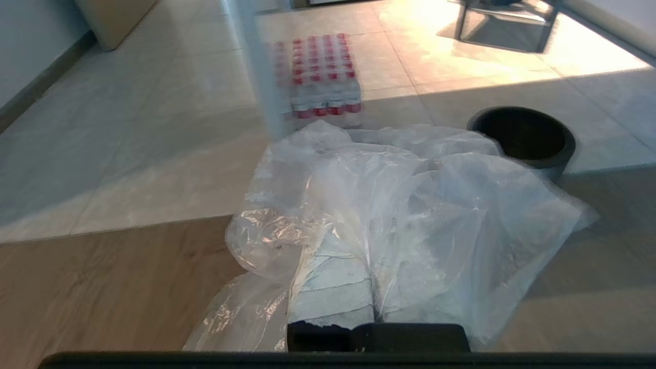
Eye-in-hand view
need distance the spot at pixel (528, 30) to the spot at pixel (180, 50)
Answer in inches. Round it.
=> 76 inches
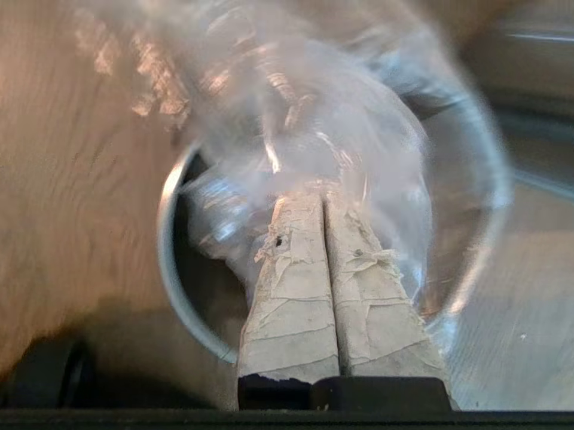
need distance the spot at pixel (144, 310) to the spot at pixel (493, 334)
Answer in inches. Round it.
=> 24 inches
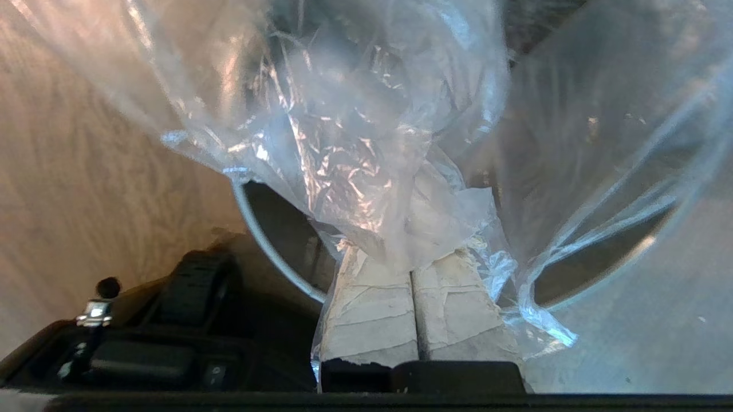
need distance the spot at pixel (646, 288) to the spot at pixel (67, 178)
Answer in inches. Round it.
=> 34 inches
